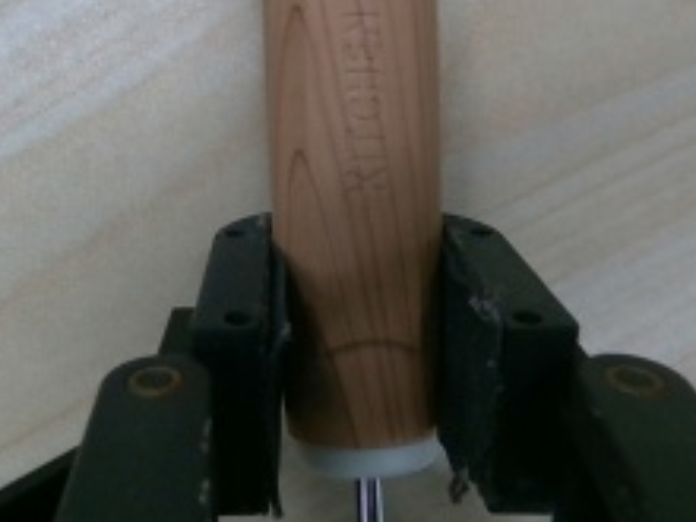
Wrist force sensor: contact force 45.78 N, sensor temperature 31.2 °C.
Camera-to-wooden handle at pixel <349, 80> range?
0.083 m
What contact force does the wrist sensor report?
45.78 N
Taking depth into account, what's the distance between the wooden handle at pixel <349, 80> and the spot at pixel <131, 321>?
0.056 m
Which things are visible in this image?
Wooden handle, metal shaft, gripper fingers, pale surface
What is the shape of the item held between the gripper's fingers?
The part held is roughly cylindrical.
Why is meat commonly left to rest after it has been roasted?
Resting allows the meat to retain more of its juices when it is carved.
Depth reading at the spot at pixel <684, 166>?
0.120 m
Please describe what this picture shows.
A black two-fingered gripper is holding the wooden handle of a utensil above a pale, wood-grained surface.
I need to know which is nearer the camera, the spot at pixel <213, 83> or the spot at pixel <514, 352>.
The spot at pixel <514, 352>
